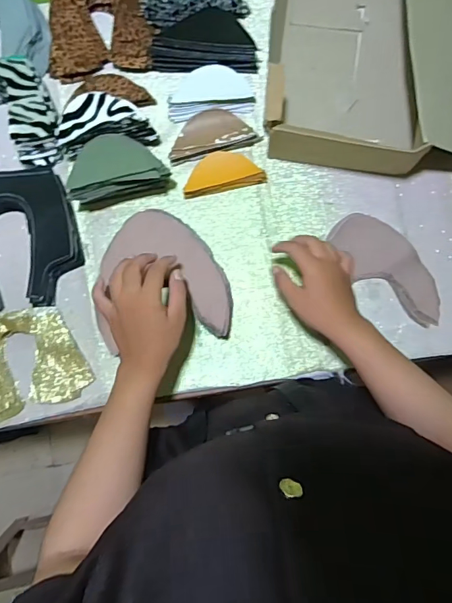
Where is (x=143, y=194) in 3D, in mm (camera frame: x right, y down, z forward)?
(-114, -151, 623)

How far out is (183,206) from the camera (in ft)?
2.049

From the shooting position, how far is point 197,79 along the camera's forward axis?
0.612 meters

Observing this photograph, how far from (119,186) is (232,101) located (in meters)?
0.206

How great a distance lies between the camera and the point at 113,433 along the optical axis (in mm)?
456

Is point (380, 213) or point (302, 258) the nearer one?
point (302, 258)

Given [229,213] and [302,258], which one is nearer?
[302,258]

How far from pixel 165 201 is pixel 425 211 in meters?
0.361

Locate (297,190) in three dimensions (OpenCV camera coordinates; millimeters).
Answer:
(101, -156, 621)

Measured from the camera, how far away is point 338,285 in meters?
0.503

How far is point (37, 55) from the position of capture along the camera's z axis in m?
0.634

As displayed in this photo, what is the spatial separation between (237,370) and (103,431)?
0.670ft

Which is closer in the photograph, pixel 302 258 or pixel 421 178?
pixel 302 258

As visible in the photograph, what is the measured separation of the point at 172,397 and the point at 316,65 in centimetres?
51.0

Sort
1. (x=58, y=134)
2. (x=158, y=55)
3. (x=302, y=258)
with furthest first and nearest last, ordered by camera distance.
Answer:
(x=158, y=55), (x=58, y=134), (x=302, y=258)

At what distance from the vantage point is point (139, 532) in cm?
27.1

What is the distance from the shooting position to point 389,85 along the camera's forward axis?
2.031ft

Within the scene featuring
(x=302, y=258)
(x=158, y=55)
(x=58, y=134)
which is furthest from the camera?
(x=158, y=55)

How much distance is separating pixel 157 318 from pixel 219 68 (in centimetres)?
36.7

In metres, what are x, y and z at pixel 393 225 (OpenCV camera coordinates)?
(0.232, -0.106, 0.609)

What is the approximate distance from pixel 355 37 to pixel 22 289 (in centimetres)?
58.9

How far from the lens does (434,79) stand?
0.532 meters

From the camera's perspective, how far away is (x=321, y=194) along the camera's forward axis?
621 mm
